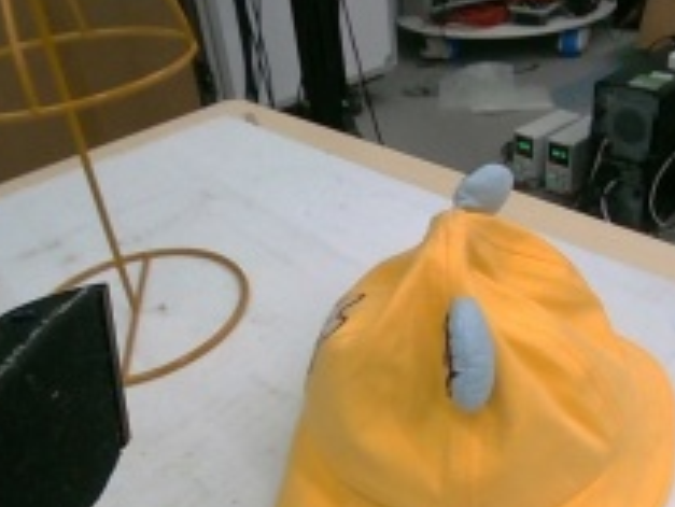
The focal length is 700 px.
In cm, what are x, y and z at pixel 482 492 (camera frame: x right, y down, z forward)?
(5.7, 9.4, 27.1)

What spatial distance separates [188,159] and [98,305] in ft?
2.184

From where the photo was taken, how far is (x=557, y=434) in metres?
0.276

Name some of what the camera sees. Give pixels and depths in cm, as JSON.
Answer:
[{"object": "hat", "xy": [479, 424], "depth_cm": 27.2}]

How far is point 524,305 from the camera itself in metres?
0.302

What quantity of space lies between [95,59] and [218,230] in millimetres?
1719

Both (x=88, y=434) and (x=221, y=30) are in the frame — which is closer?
(x=88, y=434)

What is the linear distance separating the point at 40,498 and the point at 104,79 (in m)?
2.240

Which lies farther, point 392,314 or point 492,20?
point 492,20

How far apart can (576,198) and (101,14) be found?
56.55 inches

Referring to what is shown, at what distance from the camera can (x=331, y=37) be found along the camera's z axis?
1.599 meters

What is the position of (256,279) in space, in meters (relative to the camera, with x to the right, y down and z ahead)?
(-0.059, 0.019, 0.527)

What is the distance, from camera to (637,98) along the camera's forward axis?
155.3cm

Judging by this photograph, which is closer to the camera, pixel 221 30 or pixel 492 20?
pixel 221 30

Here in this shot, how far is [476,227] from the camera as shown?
12.23 inches

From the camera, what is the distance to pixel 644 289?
0.455 m

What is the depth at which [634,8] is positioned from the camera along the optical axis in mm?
3085

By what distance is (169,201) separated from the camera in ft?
2.158
